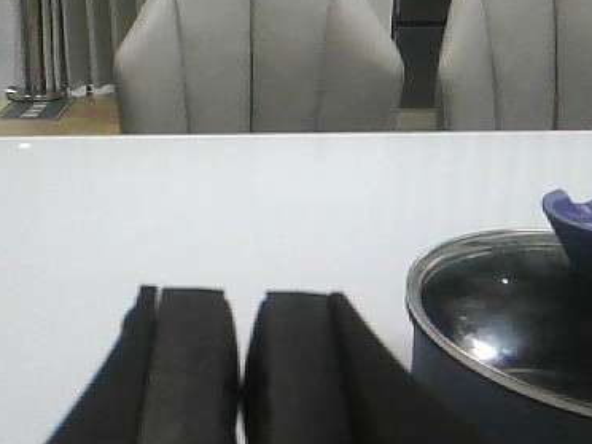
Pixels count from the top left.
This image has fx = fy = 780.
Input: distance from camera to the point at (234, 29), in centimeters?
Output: The point at (234, 29) sits about 132 centimeters away.
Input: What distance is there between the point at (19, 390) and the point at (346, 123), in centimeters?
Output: Best guess: 93 centimeters.
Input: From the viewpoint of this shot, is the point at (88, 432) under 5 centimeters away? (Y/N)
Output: N
